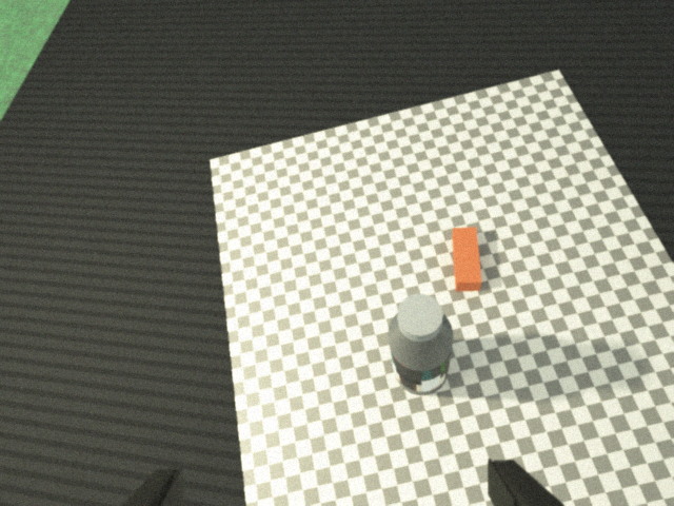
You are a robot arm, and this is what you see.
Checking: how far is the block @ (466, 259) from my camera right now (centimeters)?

48.7 centimeters.

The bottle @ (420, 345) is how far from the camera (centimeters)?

36.1 centimeters.

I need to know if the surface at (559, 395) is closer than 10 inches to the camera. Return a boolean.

False

